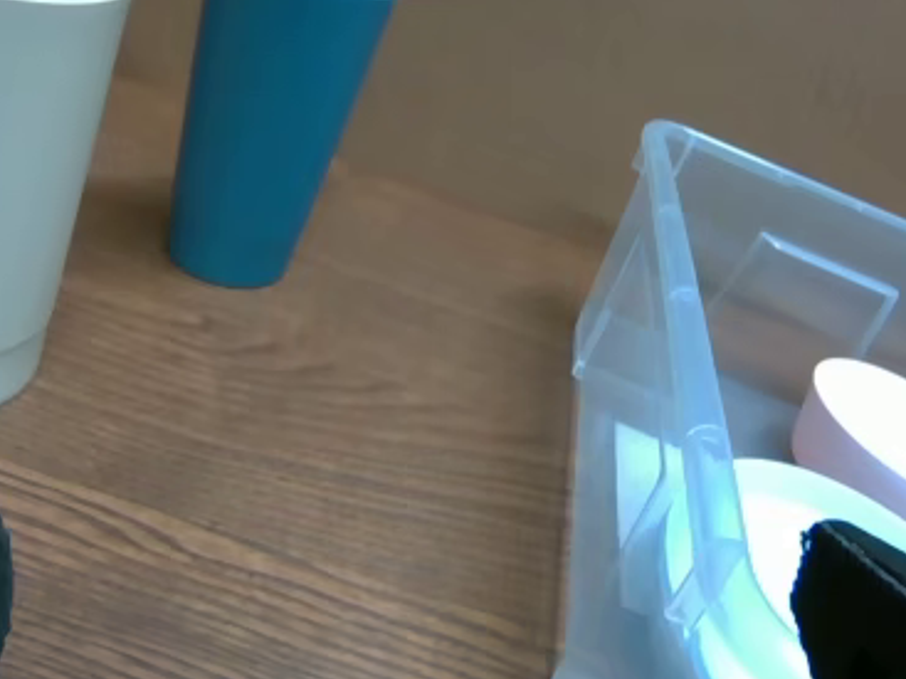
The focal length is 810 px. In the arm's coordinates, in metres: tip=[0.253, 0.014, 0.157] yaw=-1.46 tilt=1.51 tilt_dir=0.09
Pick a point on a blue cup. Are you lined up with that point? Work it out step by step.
Blue cup: at (299, 1)
Spot straight below the gripper: below the image
Gap right in the image ≈ -0.047 m
Gap up in the image ≈ 0.281 m
Image right, in the arm's axes = (cos(yaw), sin(yaw)) = (cos(-1.46), sin(-1.46)) = (0.111, -0.994)
Image up, in the arm's axes = (-sin(yaw), cos(yaw)) = (0.994, 0.111)
Move = gap right × image right + gap up × image up = -0.047 × (0.111, -0.994) + 0.281 × (0.994, 0.111) = (0.274, 0.078) m
New position = tip + move = (0.253, 0.014) + (0.274, 0.078) = (0.527, 0.092) m
Distance to move = √(0.274² + 0.078²) = 0.285 m
Lined up (within 0.02 m)? 0.285 ≥ 0.02, so no
